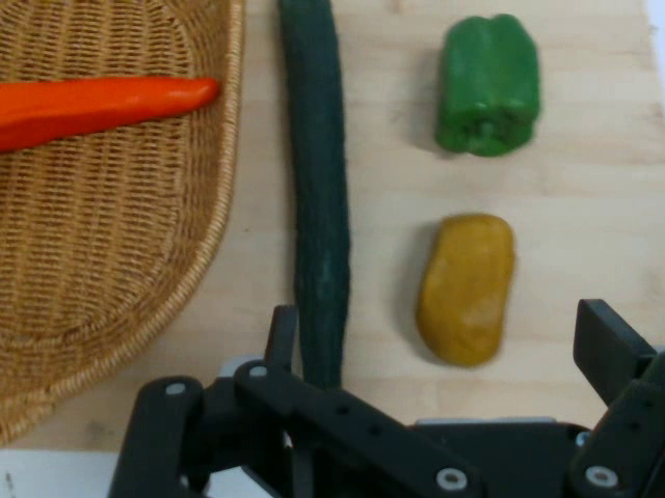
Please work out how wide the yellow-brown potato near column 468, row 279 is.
0.048 m
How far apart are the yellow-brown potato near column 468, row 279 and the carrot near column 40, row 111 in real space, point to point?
0.284 m
